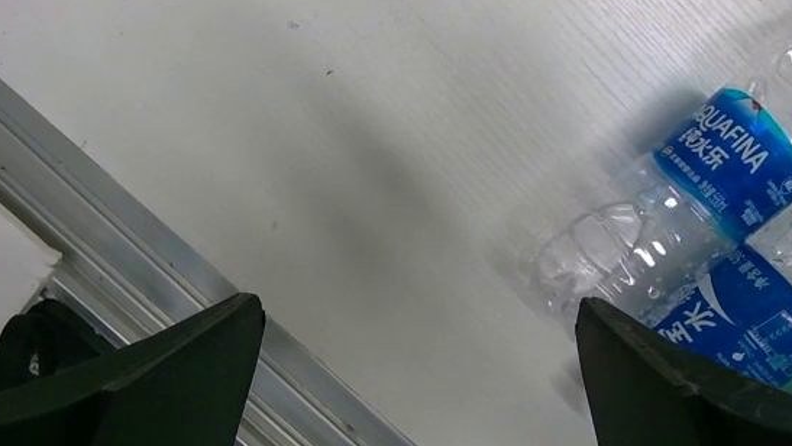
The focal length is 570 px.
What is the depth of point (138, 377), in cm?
9.1
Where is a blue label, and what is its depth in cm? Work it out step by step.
Location: (731, 158)
Edge pixels: (693, 117), (779, 211)
Span in the image = √((779 − 693)² + (211 − 117)²) = 127 px
Actual span ≈ 5.1 cm
Distance = focal length × actual span / span in the image = 570 × 5.1 / 127 = 22.9 cm
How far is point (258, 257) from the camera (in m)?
0.321
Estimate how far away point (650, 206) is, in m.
0.289
